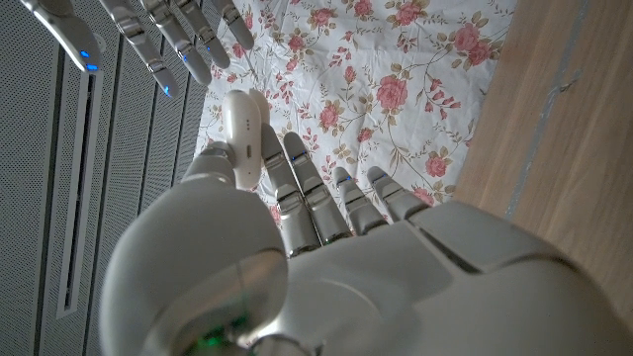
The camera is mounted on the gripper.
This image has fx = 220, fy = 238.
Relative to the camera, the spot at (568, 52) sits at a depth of 25.7 centimetres.
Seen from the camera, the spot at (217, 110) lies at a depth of 80.1 centimetres.
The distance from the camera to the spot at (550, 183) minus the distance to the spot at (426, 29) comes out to -34.1 centimetres.
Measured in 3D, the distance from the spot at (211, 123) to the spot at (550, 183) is 87.0 centimetres.
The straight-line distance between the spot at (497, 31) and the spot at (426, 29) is 15.1 centimetres.
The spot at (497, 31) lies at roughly 50.7 centimetres from the camera.
